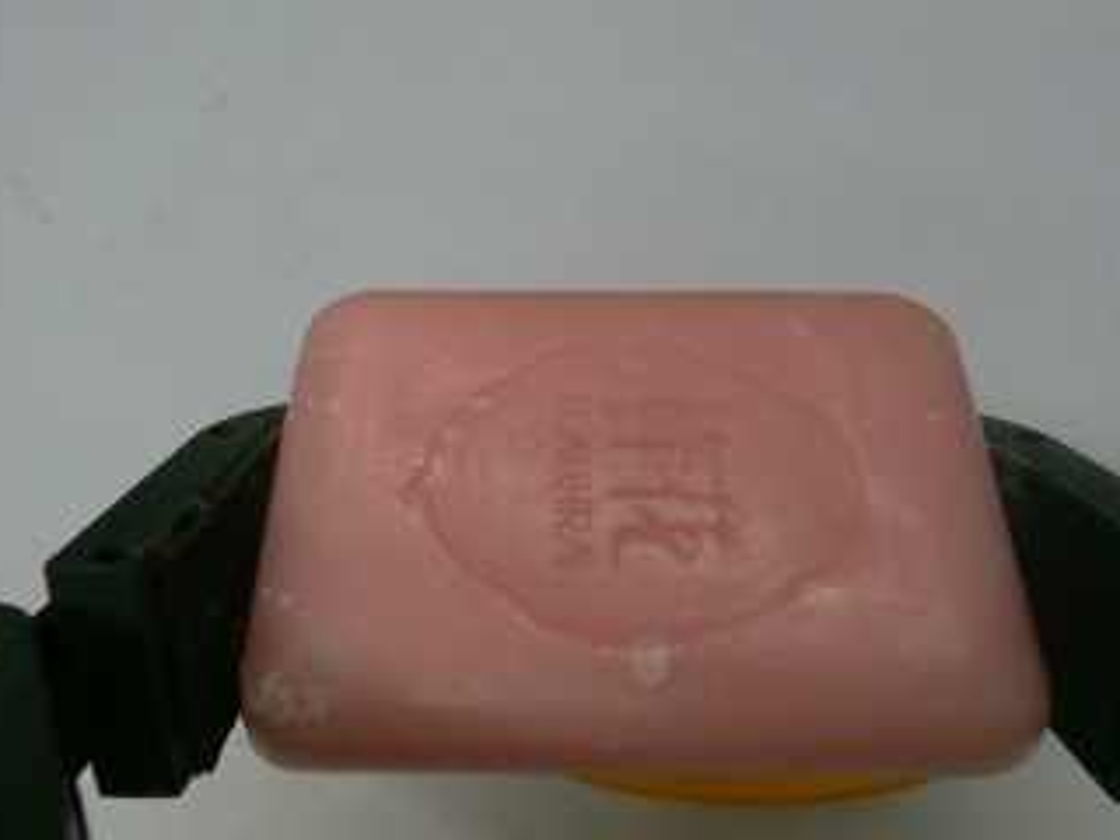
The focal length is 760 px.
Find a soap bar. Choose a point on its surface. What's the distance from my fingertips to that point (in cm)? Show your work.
Where the fingertips would meet: pixel (608, 464), depth ≈ 11.2 cm
Soap bar: pixel (642, 526), depth ≈ 7.3 cm
Ahead = object depth - fingertip depth = 7.3 - 11.2 = -3.9 cm
Right of the fingertips ≈ 0.0 cm
Down from the fingertips ≈ 0.4 cm
Total distance = √(ahead² + right² + down²) = √((-3.9)² + 0.0² + 0.4²) = 3.9 cm
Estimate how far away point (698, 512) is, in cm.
7.4
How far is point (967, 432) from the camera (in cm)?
8.0
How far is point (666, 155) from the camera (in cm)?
22.8
